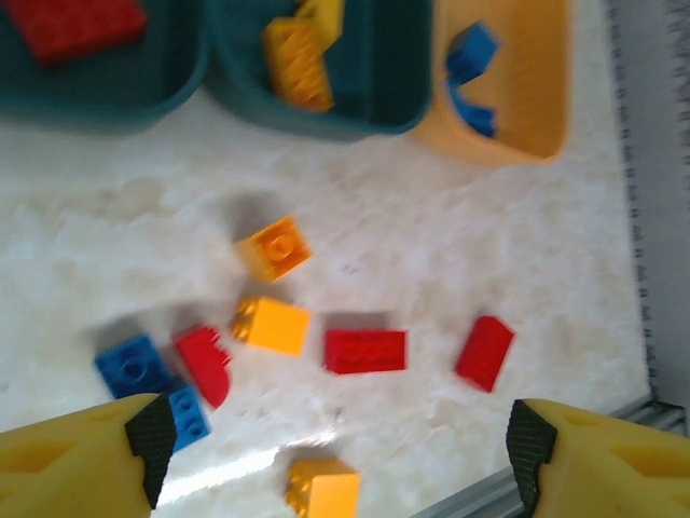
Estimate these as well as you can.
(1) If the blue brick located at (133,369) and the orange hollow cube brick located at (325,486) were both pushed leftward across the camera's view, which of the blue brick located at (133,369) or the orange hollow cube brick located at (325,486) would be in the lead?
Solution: the blue brick
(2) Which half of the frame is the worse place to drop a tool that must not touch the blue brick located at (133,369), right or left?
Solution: left
